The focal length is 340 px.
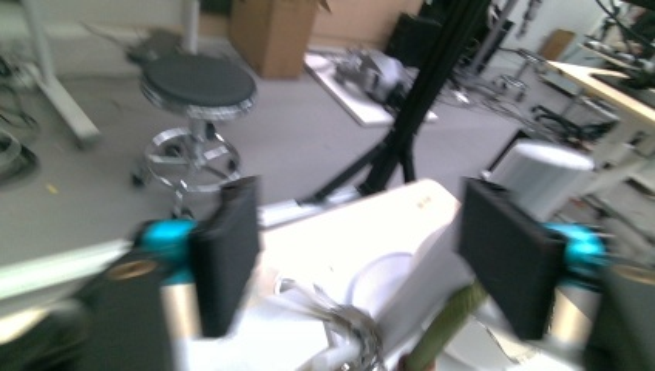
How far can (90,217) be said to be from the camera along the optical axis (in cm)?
101.2

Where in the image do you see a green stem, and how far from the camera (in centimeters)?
(448, 325), 13.1 centimeters

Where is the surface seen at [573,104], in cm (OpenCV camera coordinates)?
(228.8, -75.7, 309.2)

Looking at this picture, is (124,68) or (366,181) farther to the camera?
(124,68)

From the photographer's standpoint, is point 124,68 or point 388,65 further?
point 388,65

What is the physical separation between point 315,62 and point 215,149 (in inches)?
56.12

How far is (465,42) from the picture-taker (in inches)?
41.02

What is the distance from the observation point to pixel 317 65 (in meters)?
2.41

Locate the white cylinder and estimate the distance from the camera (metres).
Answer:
(539, 173), 0.101 metres

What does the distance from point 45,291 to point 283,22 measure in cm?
165.5

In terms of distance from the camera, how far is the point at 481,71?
3.47 m

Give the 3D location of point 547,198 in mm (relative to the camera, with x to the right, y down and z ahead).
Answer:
(69, 4, 104)

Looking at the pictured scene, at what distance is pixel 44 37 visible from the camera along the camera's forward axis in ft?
3.92

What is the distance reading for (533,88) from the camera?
3748mm

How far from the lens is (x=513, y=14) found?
333.3 cm

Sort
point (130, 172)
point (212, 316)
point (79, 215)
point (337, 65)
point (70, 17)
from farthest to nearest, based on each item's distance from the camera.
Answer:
point (337, 65) > point (70, 17) > point (130, 172) > point (79, 215) > point (212, 316)

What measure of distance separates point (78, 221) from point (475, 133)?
97.34 inches

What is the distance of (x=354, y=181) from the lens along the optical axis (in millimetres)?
1564

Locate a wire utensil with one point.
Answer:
(343,325)

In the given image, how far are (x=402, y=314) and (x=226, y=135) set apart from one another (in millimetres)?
1503
